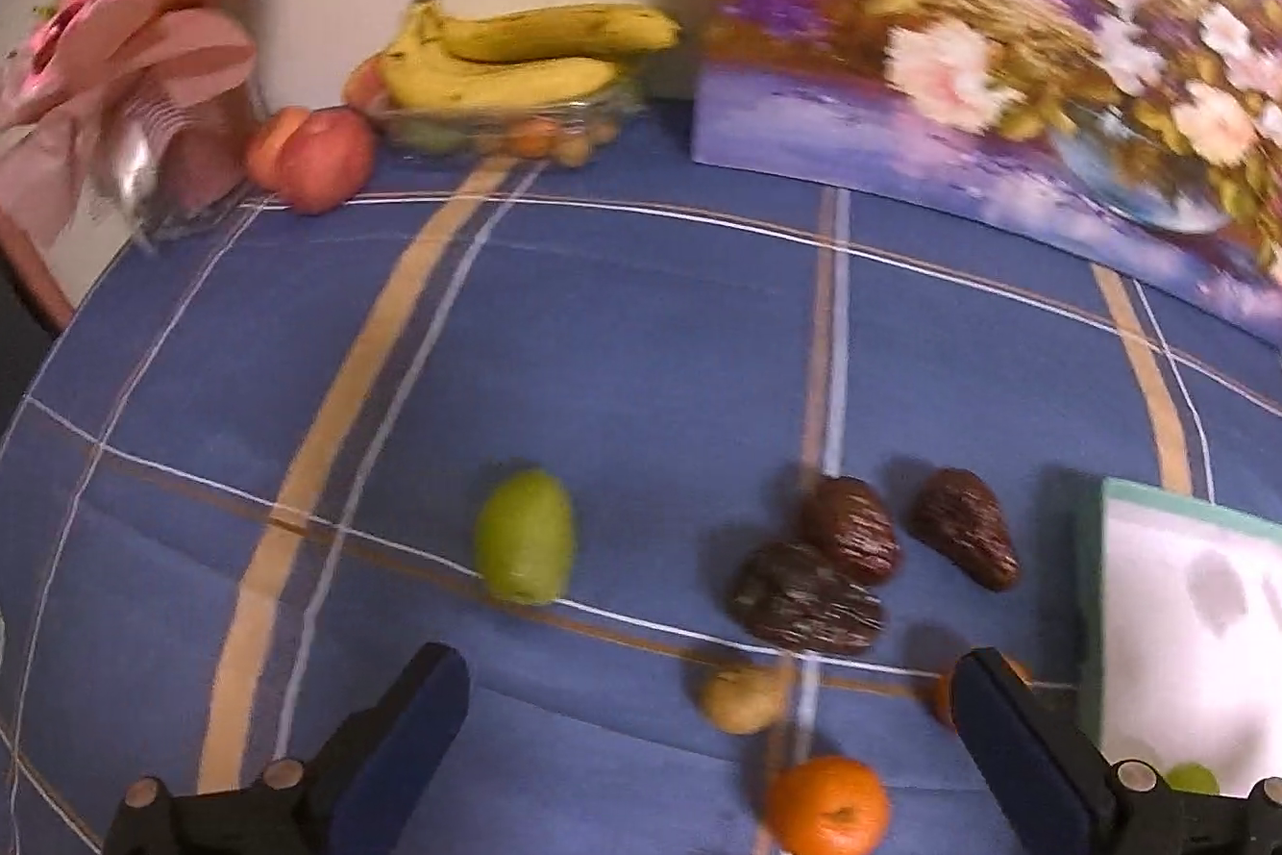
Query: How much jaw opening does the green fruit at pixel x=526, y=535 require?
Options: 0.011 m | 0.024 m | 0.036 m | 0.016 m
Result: 0.036 m
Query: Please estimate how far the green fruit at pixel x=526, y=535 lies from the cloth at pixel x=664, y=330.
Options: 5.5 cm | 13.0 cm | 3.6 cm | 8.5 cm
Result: 13.0 cm
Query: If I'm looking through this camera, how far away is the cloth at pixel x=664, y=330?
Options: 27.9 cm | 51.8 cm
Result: 27.9 cm
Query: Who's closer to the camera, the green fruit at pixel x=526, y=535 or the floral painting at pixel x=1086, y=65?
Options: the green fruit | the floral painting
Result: the green fruit
